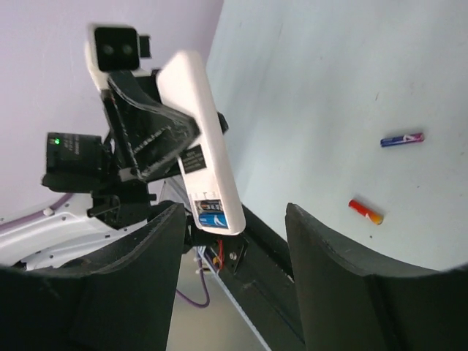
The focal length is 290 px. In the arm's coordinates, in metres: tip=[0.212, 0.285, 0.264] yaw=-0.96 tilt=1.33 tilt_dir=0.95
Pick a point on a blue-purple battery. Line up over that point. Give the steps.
Blue-purple battery: pixel (408, 138)
Spot straight below the gripper: (429, 229)
Offset right in the picture ~ -0.001 m
Offset up in the picture ~ 0.097 m
Picture right, in the arm's axes = (cos(yaw), sin(yaw)) = (cos(-0.96), sin(-0.96)) = (0.574, -0.819)
Picture up, in the arm's axes = (-sin(yaw), cos(yaw)) = (0.819, 0.574)
Move = offset right * picture right + offset up * picture up = -0.001 * (0.574, -0.819) + 0.097 * (0.819, 0.574) = (0.079, 0.056) m
Goal = tip + move = (0.212, 0.285) + (0.079, 0.056) = (0.291, 0.341) m
Length of the move = sqrt(0.079**2 + 0.056**2) = 0.097 m
Lined up before the move (within 0.02 m)? 0.097 >= 0.02, so no
